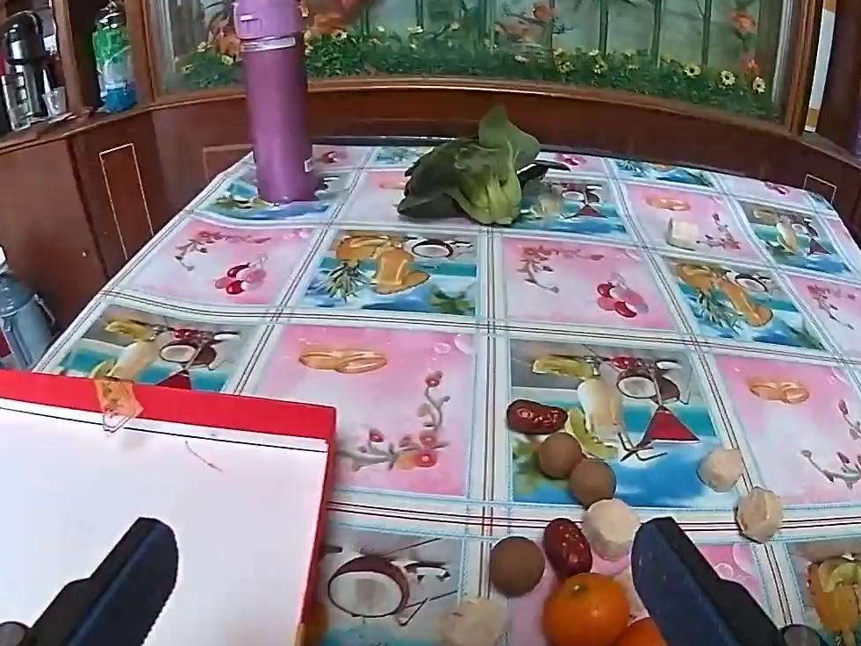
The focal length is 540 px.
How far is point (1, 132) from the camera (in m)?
1.186
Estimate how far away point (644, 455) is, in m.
0.264
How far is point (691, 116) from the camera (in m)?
1.130
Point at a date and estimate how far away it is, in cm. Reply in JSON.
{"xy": [527, 415], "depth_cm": 27.2}
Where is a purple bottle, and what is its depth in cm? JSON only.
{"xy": [269, 19], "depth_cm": 41.0}
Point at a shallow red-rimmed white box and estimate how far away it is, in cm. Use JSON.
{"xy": [1, 491], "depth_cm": 22.4}
